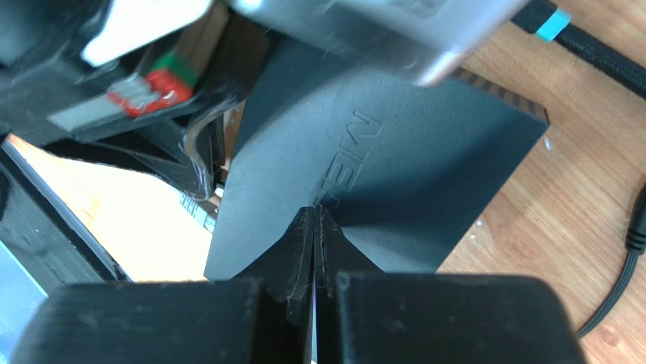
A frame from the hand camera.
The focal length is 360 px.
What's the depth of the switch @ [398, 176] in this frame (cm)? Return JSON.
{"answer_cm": 13.4}

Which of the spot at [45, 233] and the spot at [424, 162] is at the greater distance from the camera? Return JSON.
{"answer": "spot at [45, 233]"}

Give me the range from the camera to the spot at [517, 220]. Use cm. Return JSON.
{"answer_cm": 14.1}

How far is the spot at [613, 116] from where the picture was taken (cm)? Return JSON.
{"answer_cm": 11.5}

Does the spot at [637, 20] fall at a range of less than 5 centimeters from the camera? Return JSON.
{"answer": false}

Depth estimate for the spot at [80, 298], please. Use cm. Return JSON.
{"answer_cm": 3.3}

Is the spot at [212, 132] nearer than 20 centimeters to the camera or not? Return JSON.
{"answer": true}

